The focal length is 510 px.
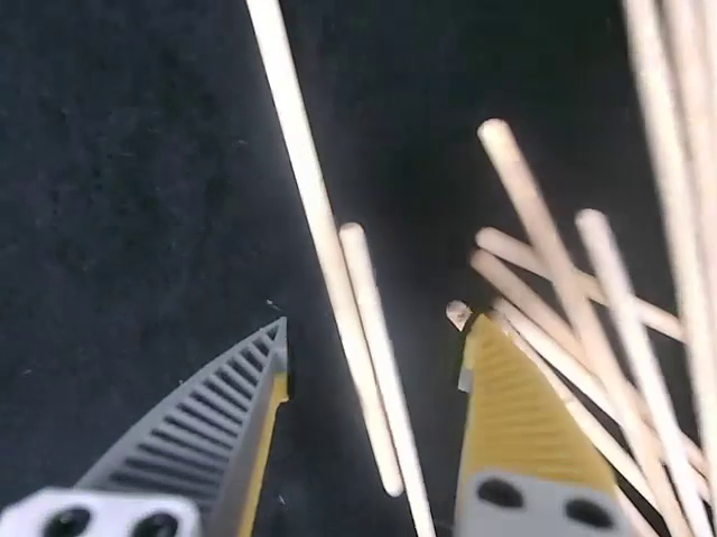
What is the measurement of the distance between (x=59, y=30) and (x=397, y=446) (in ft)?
0.448

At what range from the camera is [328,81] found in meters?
0.112

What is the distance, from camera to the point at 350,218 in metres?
0.125

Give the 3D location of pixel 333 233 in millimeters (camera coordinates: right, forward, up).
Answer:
(-3, 126, 7)

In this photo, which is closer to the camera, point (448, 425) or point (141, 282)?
point (141, 282)

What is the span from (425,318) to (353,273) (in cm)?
2.4

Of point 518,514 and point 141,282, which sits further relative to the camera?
point 141,282

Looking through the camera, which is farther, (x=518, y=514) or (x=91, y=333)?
(x=91, y=333)

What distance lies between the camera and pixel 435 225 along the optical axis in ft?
0.414

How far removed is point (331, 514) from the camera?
0.171 m

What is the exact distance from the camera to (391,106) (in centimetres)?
11.4

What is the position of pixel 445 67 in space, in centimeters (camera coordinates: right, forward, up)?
(2.2, 11.1, 4.2)

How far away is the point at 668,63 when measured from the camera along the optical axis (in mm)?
112

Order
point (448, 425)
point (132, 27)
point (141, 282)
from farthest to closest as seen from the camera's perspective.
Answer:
point (448, 425) → point (141, 282) → point (132, 27)

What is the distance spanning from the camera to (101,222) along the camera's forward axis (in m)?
0.122

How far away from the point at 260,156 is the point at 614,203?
0.086 m

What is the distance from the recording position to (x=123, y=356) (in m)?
0.139

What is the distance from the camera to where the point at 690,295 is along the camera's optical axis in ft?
0.441

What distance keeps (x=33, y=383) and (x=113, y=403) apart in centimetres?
2.2

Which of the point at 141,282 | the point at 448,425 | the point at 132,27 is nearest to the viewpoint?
the point at 132,27

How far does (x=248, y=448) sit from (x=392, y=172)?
68mm

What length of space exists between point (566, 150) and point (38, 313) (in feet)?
0.450

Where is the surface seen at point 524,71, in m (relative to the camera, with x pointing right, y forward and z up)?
(0.039, 0.112, 0.042)
